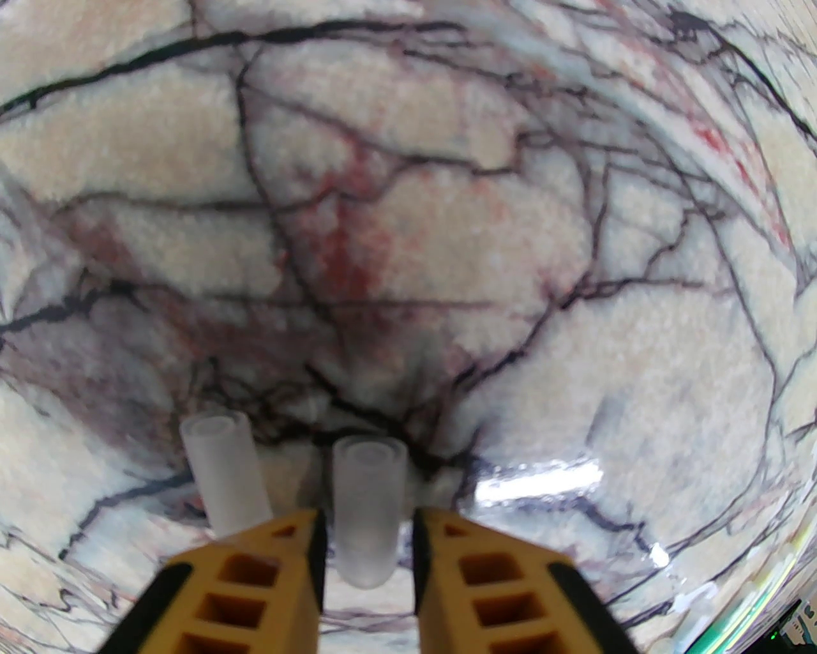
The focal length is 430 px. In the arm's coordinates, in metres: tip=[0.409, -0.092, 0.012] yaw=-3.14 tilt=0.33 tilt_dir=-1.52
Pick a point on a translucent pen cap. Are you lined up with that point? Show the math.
Translucent pen cap: pixel (369, 485)
Spot straight below the gripper: (348, 510)
Offset right in the picture ≈ 0.004 m
Offset up in the picture ≈ 0.013 m
Picture right, in the arm's axes = (cos(yaw), sin(yaw)) = (cos(-3.14), sin(-3.14)) = (-1.000, -0.002)
Picture up, in the arm's axes = (-sin(yaw), cos(yaw)) = (0.002, -1.000)
Move = offset right · picture right + offset up · picture up = 0.004 · (-1.000, -0.002) + 0.013 · (0.002, -1.000) = (-0.004, -0.013) m
Target = tip + move = (0.409, -0.092) + (-0.004, -0.013) = (0.405, -0.105) m
Distance to move = √((-0.004)² + (-0.013)²) = 0.014 m
Lined up (within 0.02 m)? 0.014 < 0.02, so yes
